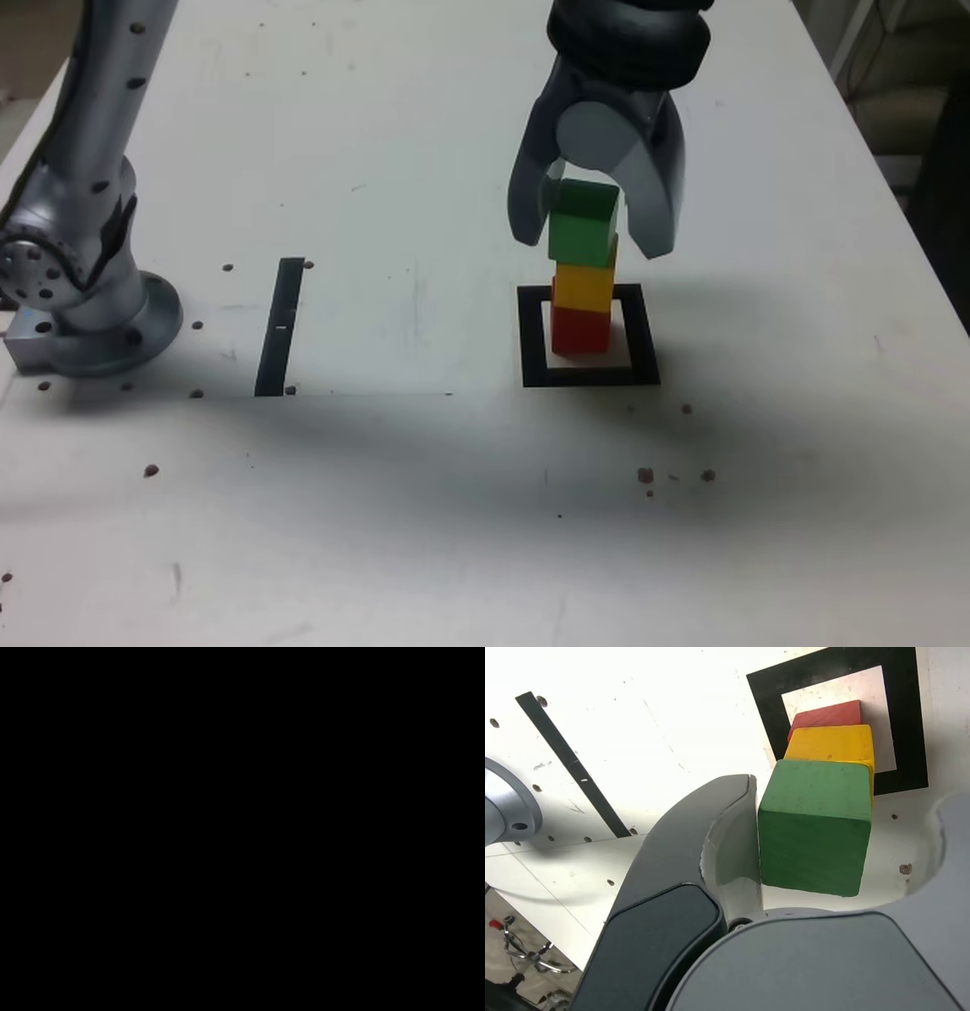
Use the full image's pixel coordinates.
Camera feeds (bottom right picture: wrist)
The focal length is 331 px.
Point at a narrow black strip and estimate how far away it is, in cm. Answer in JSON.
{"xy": [566, 757], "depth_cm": 28.8}
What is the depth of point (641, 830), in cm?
32.1
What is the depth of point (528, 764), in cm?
30.4
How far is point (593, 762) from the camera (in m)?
0.284
